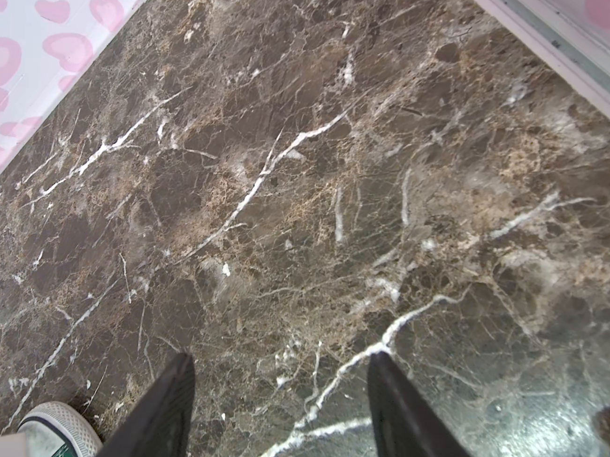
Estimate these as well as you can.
[request] Teleop check — nudging the hand 70 millimeters forward, would it still be short of the sneaker near (63, 442)? True or false?
[reply] true
[request] How far left or right should I steer the arm to line up with the sneaker near (63, 442)?
[reply] left 214 millimeters
[request] How big a vertical shift, in the gripper frame, aims the gripper at the sneaker near (63, 442)?
[reply] down 265 millimeters
